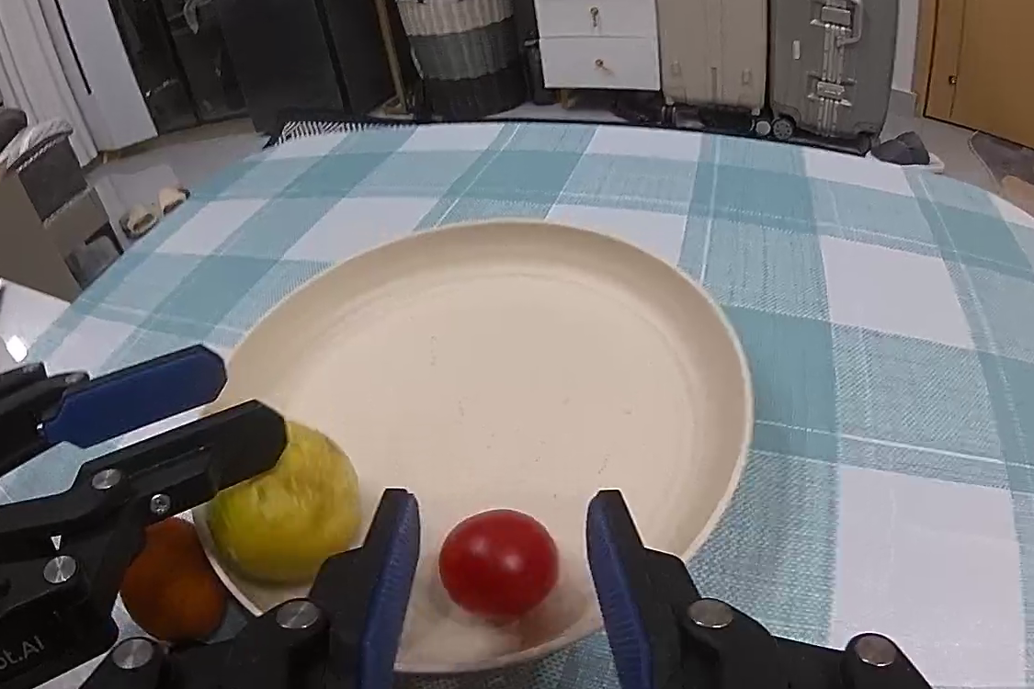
more distant of the cream plate / the green-yellow fruit at [288, 517]: The cream plate
the red tomato grasp width: 3.1 cm
the orange fruit at [173, 586] distance from viewpoint: 13.9 cm
